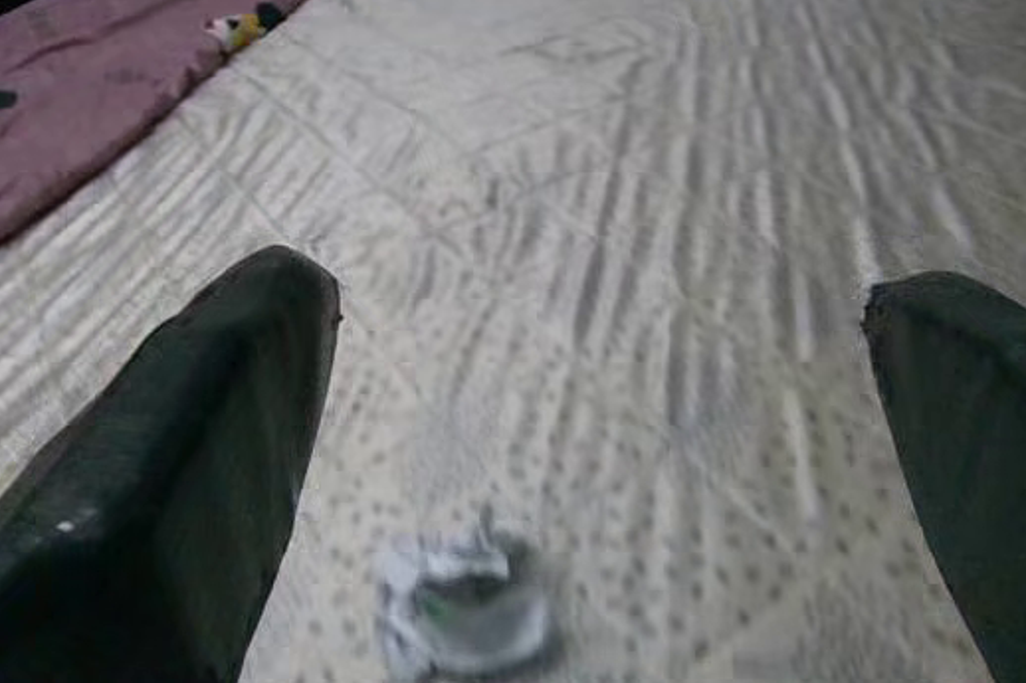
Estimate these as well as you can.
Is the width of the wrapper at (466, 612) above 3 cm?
Yes.
